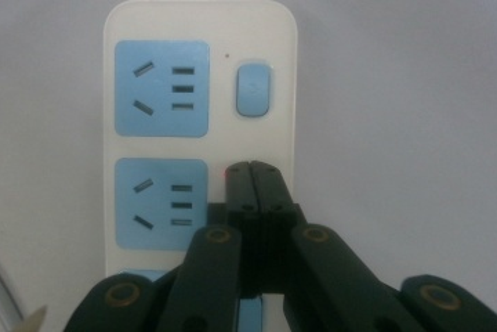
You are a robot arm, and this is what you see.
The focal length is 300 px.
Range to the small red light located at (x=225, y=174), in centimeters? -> 10.8 centimeters.
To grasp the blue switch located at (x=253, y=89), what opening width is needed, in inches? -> 0.5 inches.
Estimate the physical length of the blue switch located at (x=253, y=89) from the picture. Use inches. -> 0.7 inches.
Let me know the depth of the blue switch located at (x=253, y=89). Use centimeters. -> 10.5 centimeters.
